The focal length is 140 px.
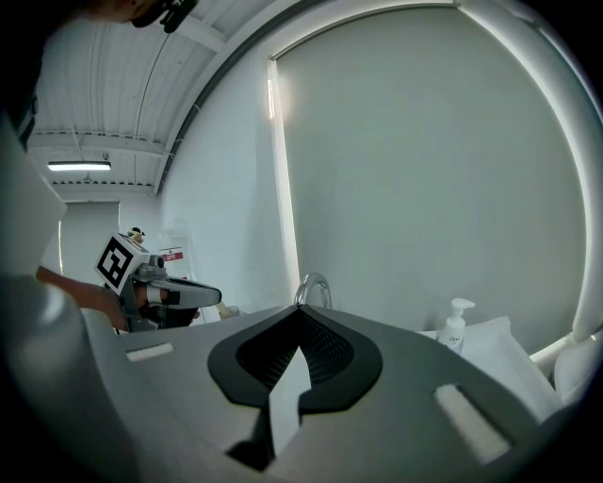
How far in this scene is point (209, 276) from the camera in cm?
82.8

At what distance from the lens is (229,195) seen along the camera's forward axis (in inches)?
25.30

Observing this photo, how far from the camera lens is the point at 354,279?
0.496 metres

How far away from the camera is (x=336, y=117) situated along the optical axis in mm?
493

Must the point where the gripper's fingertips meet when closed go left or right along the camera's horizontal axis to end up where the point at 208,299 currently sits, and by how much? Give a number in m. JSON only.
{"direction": "left", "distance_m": 0.126}

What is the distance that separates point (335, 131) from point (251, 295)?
794 mm

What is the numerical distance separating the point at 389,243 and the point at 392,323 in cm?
29.3

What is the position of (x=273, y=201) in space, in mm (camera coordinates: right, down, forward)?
(-123, -151, 582)

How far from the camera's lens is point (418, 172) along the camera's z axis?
0.367 meters

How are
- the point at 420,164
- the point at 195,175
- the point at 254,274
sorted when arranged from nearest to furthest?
1. the point at 420,164
2. the point at 254,274
3. the point at 195,175

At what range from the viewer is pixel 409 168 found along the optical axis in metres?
0.382

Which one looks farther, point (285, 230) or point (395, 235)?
point (285, 230)

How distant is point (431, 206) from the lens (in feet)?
1.164

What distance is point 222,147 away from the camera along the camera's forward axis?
0.696 meters

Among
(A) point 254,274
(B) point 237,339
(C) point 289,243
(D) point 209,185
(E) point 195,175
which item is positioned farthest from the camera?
(E) point 195,175

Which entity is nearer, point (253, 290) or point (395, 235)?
point (395, 235)

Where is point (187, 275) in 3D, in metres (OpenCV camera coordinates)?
(-1.026, 0.346, 1.044)

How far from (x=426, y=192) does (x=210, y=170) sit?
1115 millimetres

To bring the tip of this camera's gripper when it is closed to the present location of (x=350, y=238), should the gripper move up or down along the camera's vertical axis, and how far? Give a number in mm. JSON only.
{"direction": "up", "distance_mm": 49}

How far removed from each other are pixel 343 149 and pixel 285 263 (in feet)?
1.720

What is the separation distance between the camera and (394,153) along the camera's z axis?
15.80 inches

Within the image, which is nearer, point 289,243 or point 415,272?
point 415,272

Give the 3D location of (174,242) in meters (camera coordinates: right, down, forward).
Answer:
(-1.085, 0.049, 0.964)

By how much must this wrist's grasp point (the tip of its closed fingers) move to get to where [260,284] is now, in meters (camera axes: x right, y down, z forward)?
(-0.164, 0.138, 0.438)

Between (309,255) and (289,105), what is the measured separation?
2.644 feet

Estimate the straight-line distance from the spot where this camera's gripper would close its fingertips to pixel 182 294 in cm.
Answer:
15.8

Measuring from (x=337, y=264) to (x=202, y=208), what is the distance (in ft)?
3.058
